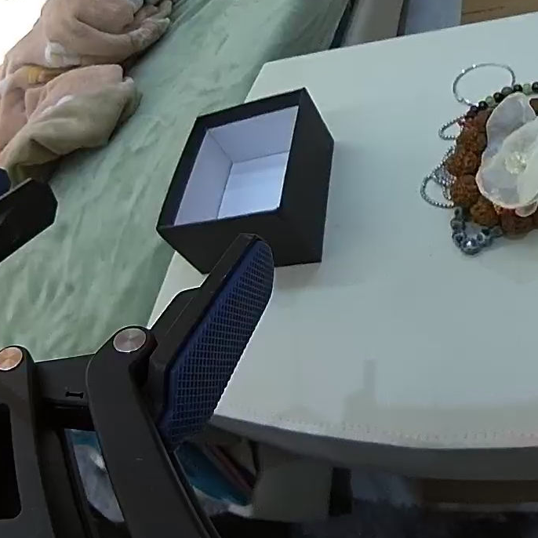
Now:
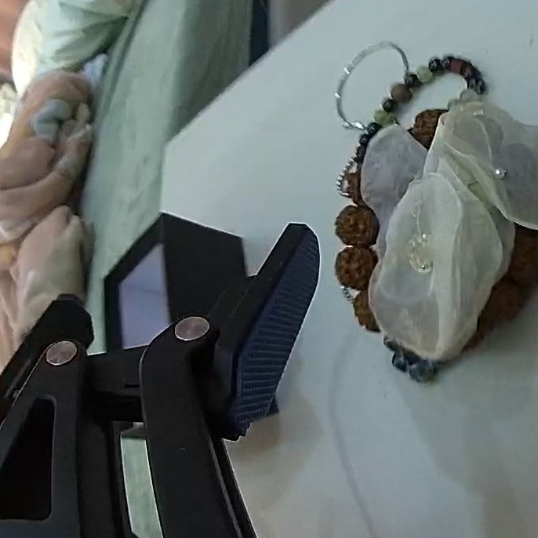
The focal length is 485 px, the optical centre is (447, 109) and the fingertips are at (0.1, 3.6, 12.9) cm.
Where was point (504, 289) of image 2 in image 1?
out of view
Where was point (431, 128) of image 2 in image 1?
out of view
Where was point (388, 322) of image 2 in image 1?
[488, 189]
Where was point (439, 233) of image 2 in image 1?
[535, 154]
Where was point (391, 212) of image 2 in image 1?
[505, 137]
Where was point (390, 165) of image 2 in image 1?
[513, 112]
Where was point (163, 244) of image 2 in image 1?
[298, 107]
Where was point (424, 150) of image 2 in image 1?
[535, 113]
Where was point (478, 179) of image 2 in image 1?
out of view
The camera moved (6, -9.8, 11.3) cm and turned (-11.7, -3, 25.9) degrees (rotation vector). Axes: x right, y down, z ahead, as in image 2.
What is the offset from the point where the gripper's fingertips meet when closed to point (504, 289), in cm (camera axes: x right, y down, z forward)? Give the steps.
Same point in image 1: out of view, so can't triangulate
Depth ≈ 15.8 cm
Right of the camera ≈ 2.0 cm
Down from the camera ≈ 6.2 cm
From the fingertips = (right, down, depth) − fingertips = (2.0, 6.2, 15.8) − (0.1, 3.6, 12.9) = (1.9, 2.6, 2.9) cm
Between the fingers? no
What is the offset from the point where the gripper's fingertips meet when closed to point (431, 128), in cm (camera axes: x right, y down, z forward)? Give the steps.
Same point in image 1: out of view, so can't triangulate
Depth ≈ 18.4 cm
Right of the camera = (x − centre x) × depth / focal length = (431 − 447) × 18.4 / 485 = -0.6 cm
Down from the camera = (y − centre y) × depth / focal length = (128 − 109) × 18.4 / 485 = 0.7 cm
From the fingertips = (right, down, depth) − fingertips = (-0.6, 0.7, 18.4) − (0.1, 3.6, 12.9) = (-0.7, -2.9, 5.5) cm
Between the fingers? no
